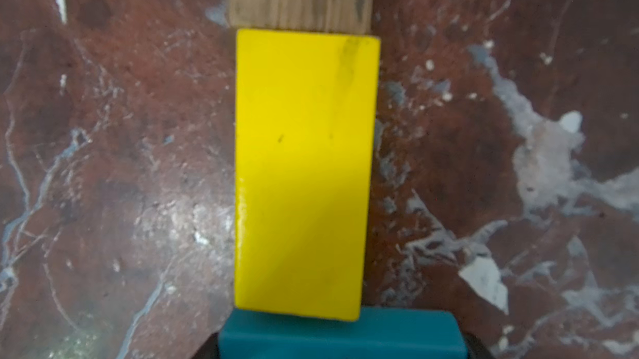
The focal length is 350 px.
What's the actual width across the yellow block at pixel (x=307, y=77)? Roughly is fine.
3 centimeters
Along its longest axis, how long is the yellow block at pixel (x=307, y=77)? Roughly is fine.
6 centimeters
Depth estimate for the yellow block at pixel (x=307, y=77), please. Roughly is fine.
7 centimeters
